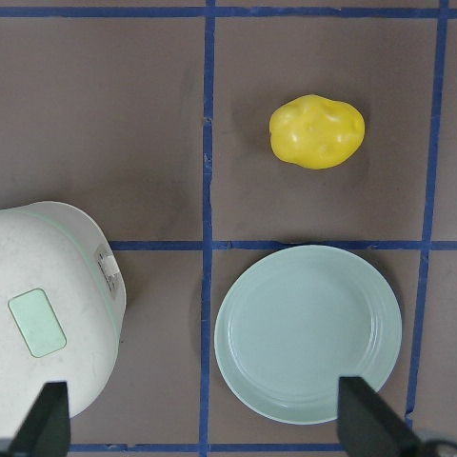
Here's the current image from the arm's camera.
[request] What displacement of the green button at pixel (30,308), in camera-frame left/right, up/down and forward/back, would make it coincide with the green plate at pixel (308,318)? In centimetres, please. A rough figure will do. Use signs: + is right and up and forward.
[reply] (+25, -5, +19)
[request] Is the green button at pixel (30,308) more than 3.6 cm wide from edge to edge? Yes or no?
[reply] no
